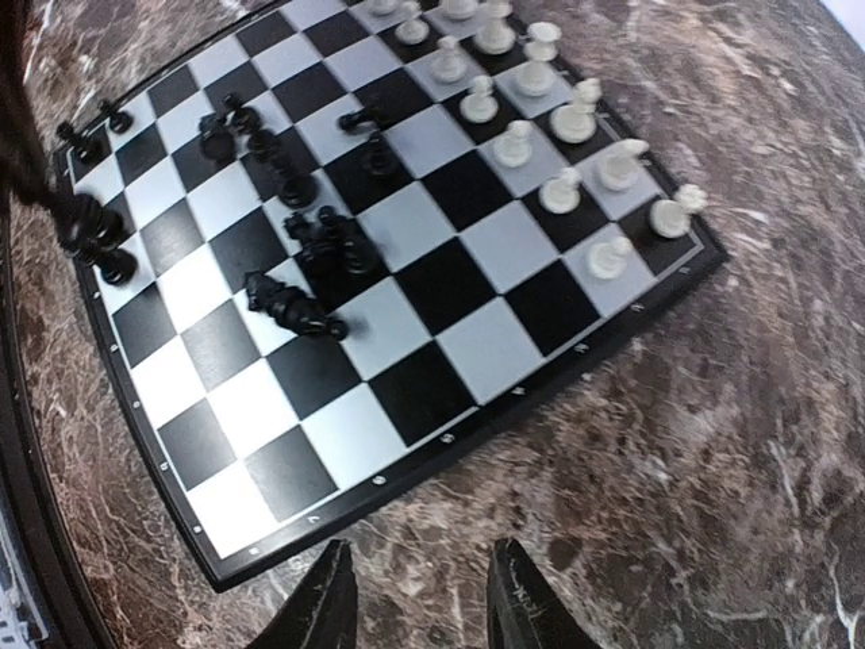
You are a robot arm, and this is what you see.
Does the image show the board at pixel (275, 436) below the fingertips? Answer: No.
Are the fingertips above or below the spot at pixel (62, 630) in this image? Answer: In the image, the fingertips are above the spot at pixel (62, 630).
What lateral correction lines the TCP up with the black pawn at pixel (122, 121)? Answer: Probably 17.4 centimeters left.
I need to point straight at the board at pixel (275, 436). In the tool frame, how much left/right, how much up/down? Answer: It's 6.0 centimeters left and 3.1 centimeters down.
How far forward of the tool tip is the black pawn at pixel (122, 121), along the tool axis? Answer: About 18.0 centimeters, forward only.
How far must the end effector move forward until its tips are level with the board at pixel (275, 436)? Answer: Around 8.1 centimeters forward.
